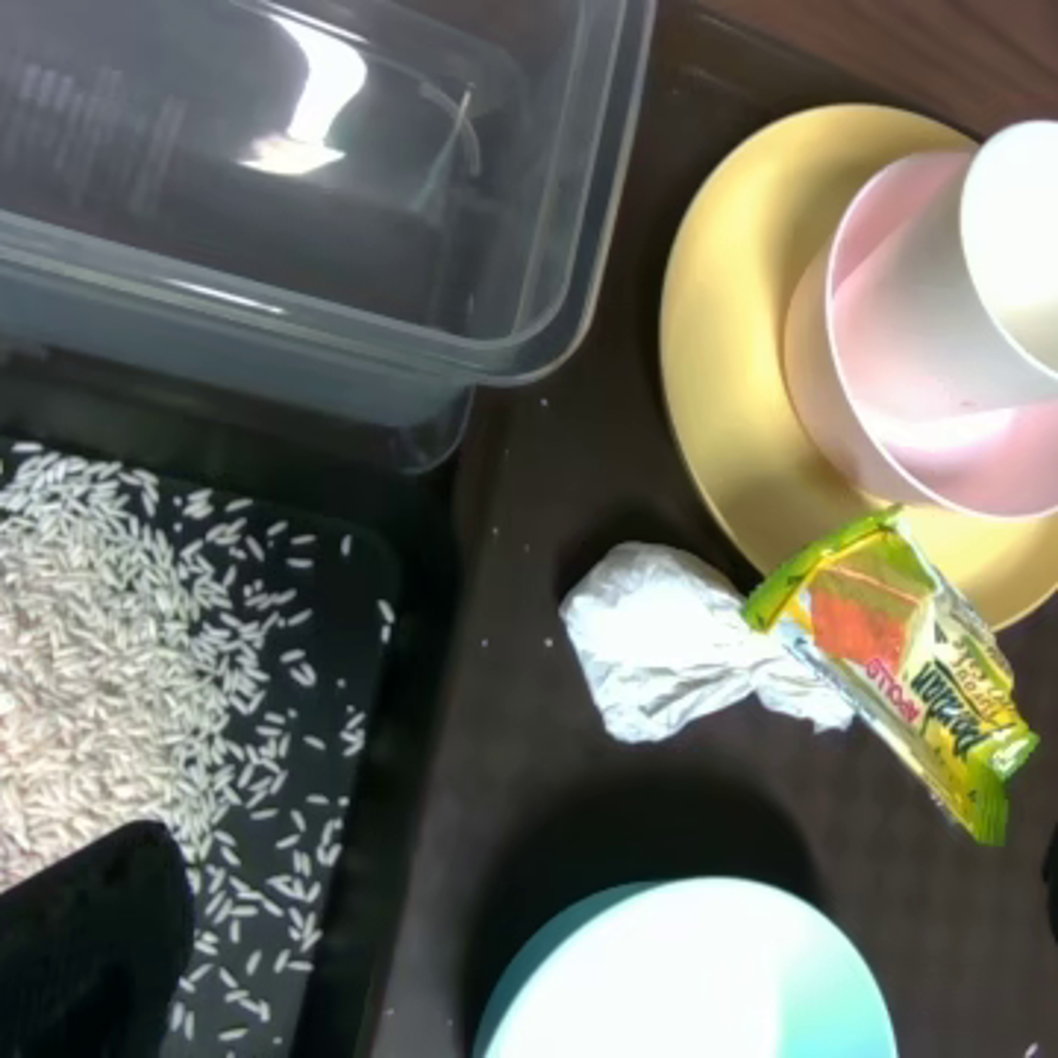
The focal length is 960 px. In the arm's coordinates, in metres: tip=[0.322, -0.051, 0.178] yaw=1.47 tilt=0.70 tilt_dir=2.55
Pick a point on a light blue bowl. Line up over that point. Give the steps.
Light blue bowl: at (695, 968)
Going straight down, the gripper lands at: (362, 743)
Error right in the image ≈ 0.095 m
Error up in the image ≈ -0.064 m
Image right, in the arm's axes = (cos(yaw), sin(yaw)) = (cos(1.47), sin(1.47)) = (0.101, 0.995)
Image up, in the arm's axes = (-sin(yaw), cos(yaw)) = (-0.995, 0.101)
Move = error right · image right + error up · image up = 0.095 · (0.101, 0.995) + (-0.064) · (-0.995, 0.101) = (0.073, 0.088) m
New position = tip + move = (0.322, -0.051) + (0.073, 0.088) = (0.395, 0.037) m
Length of the move = √(0.073² + 0.088²) = 0.114 m
Lined up already (within 0.02 m)? 0.114 ≥ 0.02, so no
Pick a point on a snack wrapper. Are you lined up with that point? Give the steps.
Snack wrapper: at (862, 606)
Going straight down, the gripper lands at: (362, 743)
Error right in the image ≈ 0.136 m
Error up in the image ≈ 0.040 m
Image right, in the arm's axes = (cos(yaw), sin(yaw)) = (cos(1.47), sin(1.47)) = (0.101, 0.995)
Image up, in the arm's axes = (-sin(yaw), cos(yaw)) = (-0.995, 0.101)
Move = error right · image right + error up · image up = 0.136 · (0.101, 0.995) + 0.040 · (-0.995, 0.101) = (-0.026, 0.139) m
New position = tip + move = (0.322, -0.051) + (-0.026, 0.139) = (0.296, 0.088) m
Length of the move = √((-0.026)² + 0.139²) = 0.141 m
Lined up (within 0.02 m)? 0.141 ≥ 0.02, so no
